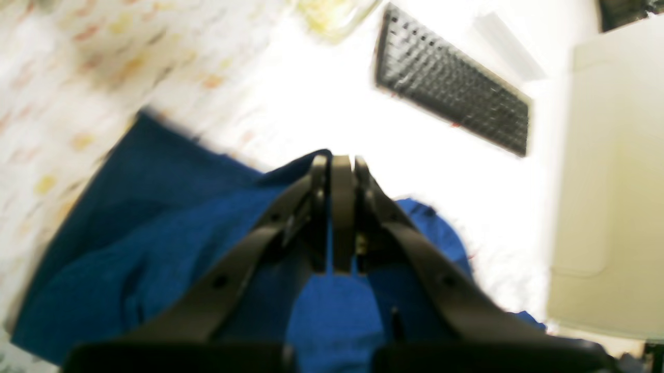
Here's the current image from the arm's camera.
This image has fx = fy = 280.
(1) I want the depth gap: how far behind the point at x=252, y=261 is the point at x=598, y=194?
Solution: Roughly 478 mm farther from the camera.
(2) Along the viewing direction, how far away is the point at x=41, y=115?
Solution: I'd estimate 226 mm.
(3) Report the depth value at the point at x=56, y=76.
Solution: That's 233 mm.
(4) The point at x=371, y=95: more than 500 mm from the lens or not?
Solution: No.
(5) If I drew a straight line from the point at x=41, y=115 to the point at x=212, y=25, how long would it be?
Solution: 173 mm or so.
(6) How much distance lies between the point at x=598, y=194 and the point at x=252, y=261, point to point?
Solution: It's about 718 mm.
